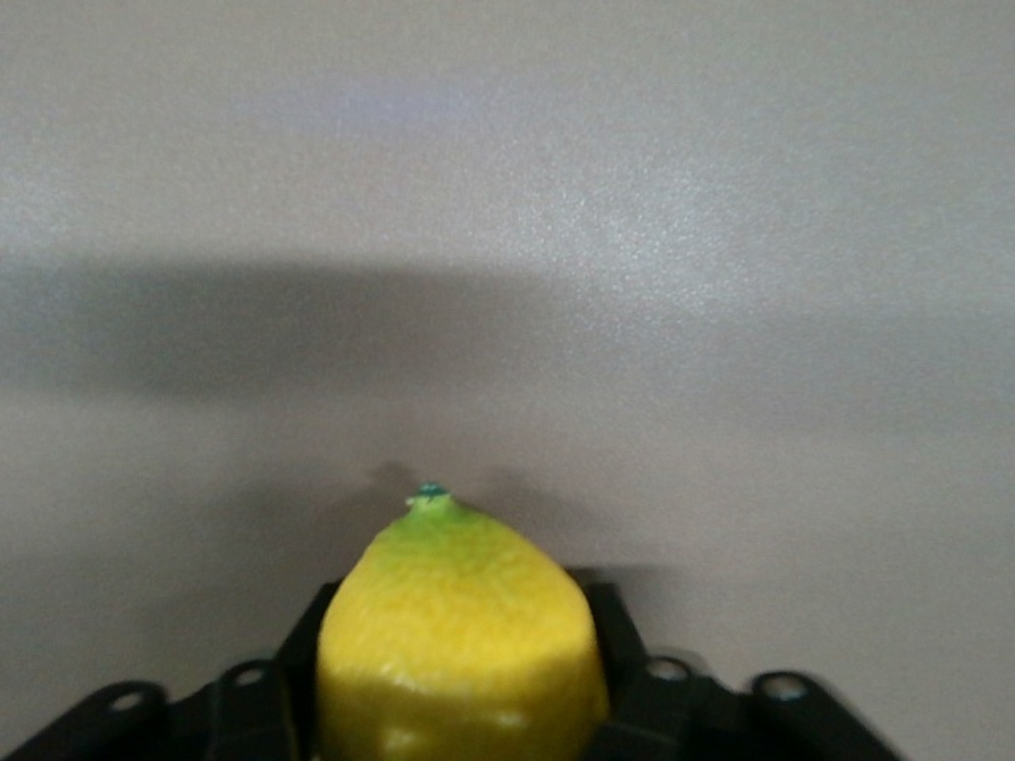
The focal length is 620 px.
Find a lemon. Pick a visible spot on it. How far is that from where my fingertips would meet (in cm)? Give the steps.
Where the fingertips would meet: pixel (471, 606), depth ≈ 16.4 cm
Lemon: pixel (460, 653), depth ≈ 10.1 cm
Ahead = object depth - fingertip depth = 10.1 - 16.4 = -6.3 cm
Right of the fingertips ≈ 0.2 cm
Down from the fingertips ≈ -1.5 cm
Distance = sqrt(ahead^2 + right^2 + down^2) = sqrt((-6.3)^2 + 0.2^2 + (-1.5)^2) = 6.5 cm
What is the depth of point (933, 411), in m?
0.150
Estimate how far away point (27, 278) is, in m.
0.132
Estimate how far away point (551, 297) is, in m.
0.140
